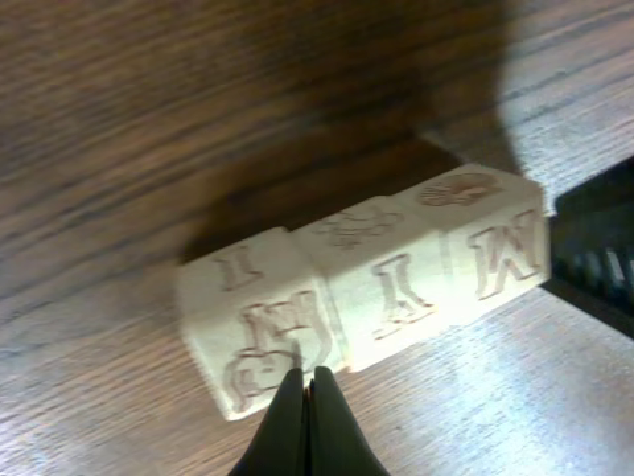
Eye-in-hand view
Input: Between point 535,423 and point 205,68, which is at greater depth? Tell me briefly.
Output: My answer is point 535,423.
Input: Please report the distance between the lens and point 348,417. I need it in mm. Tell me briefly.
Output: 73 mm, roughly.
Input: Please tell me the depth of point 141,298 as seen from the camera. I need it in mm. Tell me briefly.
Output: Point 141,298 sits about 112 mm away.
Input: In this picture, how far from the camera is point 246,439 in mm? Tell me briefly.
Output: Looks like 139 mm.
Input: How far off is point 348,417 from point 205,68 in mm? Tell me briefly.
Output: Roughly 81 mm.
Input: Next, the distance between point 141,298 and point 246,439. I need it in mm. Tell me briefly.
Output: About 61 mm apart.
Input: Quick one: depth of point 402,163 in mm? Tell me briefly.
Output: It's 125 mm away.
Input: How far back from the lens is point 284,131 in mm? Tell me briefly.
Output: 110 mm or so.
